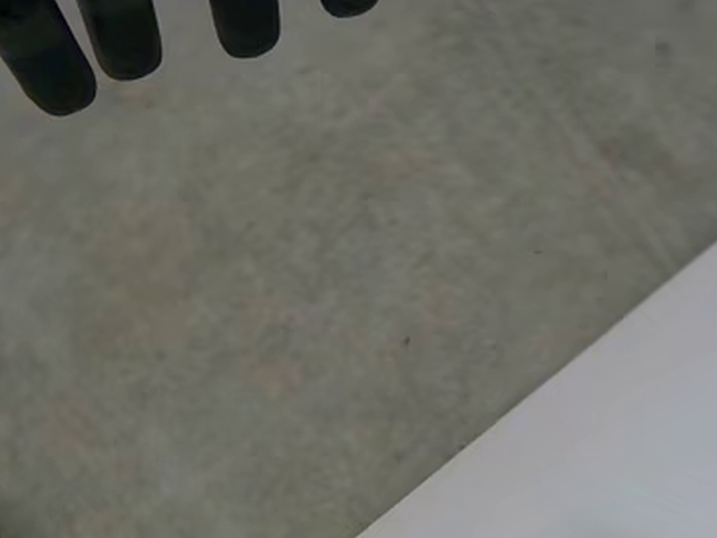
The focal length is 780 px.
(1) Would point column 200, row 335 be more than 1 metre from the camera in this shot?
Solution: No.
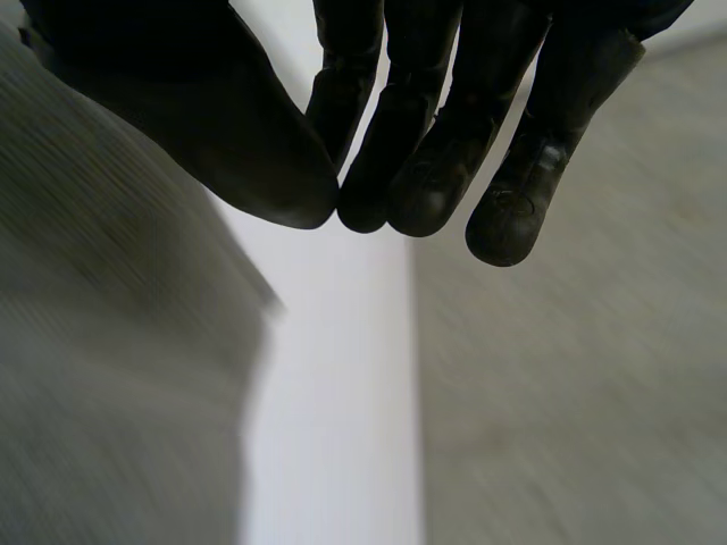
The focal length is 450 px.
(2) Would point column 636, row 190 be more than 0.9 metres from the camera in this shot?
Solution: No.
